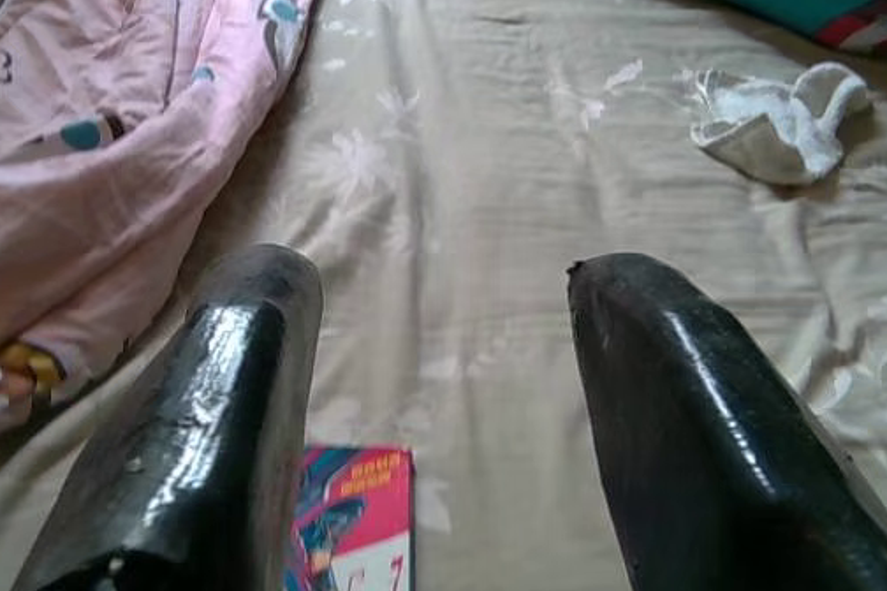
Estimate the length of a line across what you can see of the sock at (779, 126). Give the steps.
Real size ≈ 14.6 cm
Edge pixels: (690, 133), (841, 122)
Size in the image = sqrt((841 - 690)^2 + (133 - 122)^2) = 151 px
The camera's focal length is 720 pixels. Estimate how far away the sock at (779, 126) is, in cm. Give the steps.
Distance = focal length * real size / size in the image = 720 * 14.6 / 151 = 69.6 cm
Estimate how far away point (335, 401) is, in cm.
45.1
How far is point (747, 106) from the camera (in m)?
0.69
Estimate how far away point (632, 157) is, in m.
0.65
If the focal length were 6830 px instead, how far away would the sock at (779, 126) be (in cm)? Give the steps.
Distance = focal length * real size / size in the image = 6830 * 14.6 / 151 = 660.4 cm
